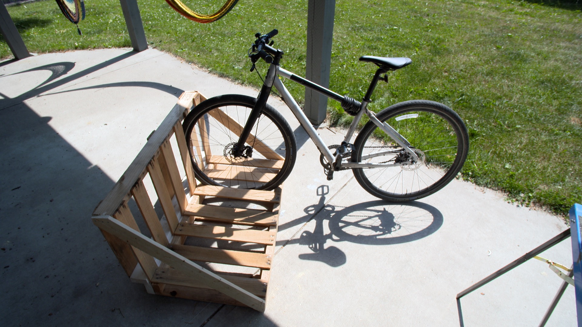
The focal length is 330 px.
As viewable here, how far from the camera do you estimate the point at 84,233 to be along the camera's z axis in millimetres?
2324

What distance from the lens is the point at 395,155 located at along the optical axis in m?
3.18

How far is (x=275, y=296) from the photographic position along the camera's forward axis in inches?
76.2

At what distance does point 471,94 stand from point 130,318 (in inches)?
165

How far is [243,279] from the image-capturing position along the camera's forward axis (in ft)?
6.27

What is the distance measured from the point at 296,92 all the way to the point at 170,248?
2.65 m

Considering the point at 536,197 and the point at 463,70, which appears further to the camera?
the point at 463,70

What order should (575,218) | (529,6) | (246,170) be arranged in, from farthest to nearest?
(529,6) → (246,170) → (575,218)

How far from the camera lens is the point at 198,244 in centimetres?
225

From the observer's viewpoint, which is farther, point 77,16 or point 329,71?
point 77,16

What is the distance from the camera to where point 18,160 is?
303 centimetres

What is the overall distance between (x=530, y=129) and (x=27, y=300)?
14.5 ft

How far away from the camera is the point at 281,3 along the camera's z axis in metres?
8.16

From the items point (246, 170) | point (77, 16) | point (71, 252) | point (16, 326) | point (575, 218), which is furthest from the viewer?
point (77, 16)

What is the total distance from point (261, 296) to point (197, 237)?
0.68 metres

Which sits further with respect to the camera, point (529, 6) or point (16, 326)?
point (529, 6)

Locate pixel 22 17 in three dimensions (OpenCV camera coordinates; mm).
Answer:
(-6222, -3380, 7570)

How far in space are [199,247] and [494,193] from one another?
2.33 metres

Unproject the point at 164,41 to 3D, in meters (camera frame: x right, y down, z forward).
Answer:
(-2.26, -2.18, 5.82)

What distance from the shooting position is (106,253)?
7.18 feet

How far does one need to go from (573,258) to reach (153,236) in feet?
6.37

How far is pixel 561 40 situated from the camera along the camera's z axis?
18.9 ft

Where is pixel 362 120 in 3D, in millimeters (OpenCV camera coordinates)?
(783, -474, 3584)
